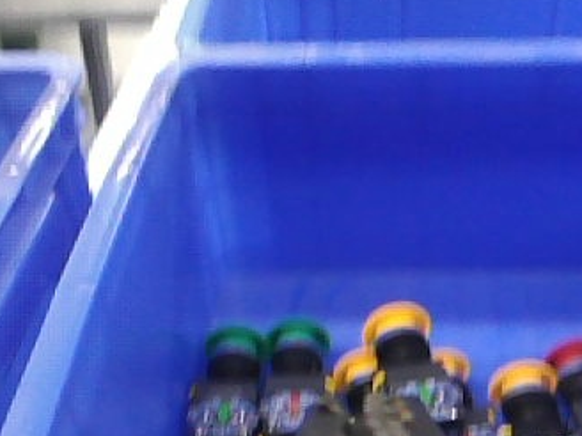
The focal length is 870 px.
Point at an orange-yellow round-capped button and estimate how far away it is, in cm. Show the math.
Location: (396, 316)
Endpoints: (364, 325), (429, 317)
Span in pixels = sqrt((429 - 364)^2 + (325 - 317)^2) = 65 px
Real span ≈ 3.5 cm
Depth = focal length * real span / span in pixels = 870 * 3.5 / 65 = 46.8 cm
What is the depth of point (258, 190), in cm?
53.6
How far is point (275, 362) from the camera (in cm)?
48.0
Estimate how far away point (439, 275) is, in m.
0.576
